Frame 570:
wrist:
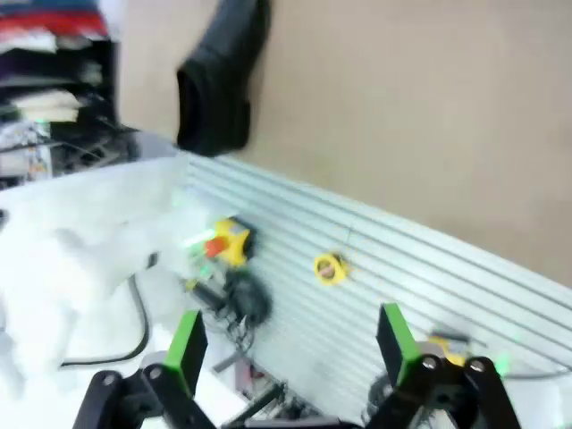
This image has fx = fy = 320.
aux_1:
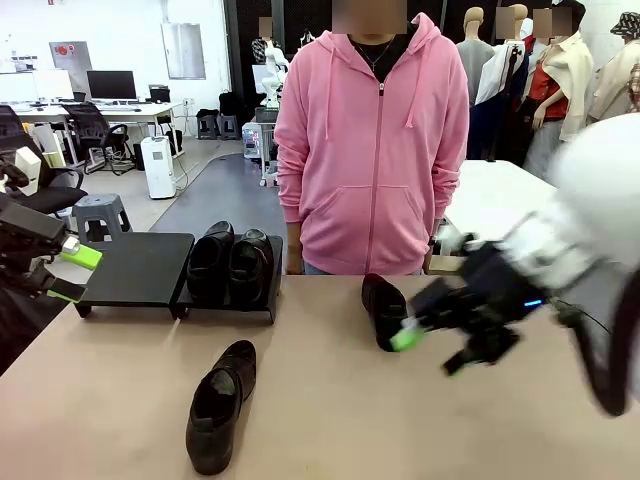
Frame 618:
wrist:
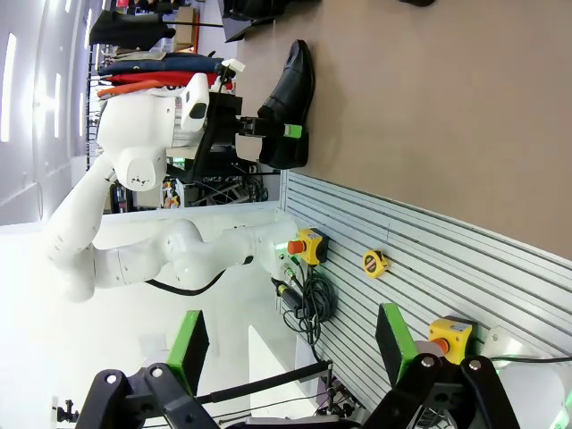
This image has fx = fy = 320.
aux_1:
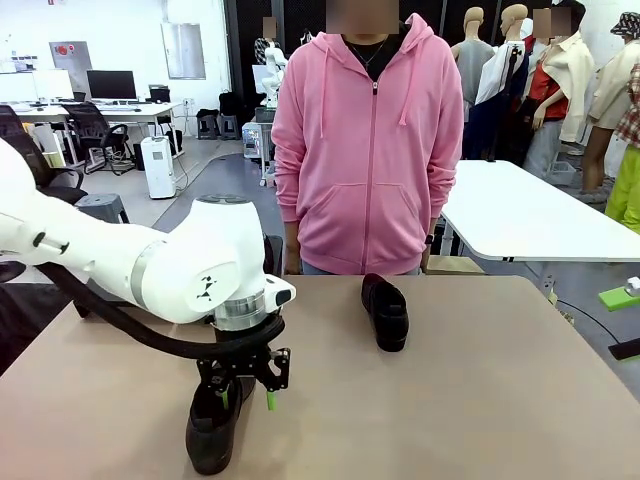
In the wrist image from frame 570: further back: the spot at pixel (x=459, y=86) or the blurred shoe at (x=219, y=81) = blurred shoe at (x=219, y=81)
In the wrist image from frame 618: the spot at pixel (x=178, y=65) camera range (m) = 1.690
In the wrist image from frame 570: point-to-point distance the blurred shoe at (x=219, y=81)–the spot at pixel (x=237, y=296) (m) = 0.536
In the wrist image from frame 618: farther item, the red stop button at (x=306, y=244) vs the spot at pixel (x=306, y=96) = red stop button at (x=306, y=244)
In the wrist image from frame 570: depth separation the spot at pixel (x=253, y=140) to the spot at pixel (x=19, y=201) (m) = 0.789
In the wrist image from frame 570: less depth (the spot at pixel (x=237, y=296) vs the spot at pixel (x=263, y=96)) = spot at pixel (x=263, y=96)
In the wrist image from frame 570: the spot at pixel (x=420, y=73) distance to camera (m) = 0.283
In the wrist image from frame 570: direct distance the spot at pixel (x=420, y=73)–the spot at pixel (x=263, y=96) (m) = 0.213
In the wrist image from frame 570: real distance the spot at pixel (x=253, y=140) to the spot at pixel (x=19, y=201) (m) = 1.520
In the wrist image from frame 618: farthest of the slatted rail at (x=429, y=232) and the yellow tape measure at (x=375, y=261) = yellow tape measure
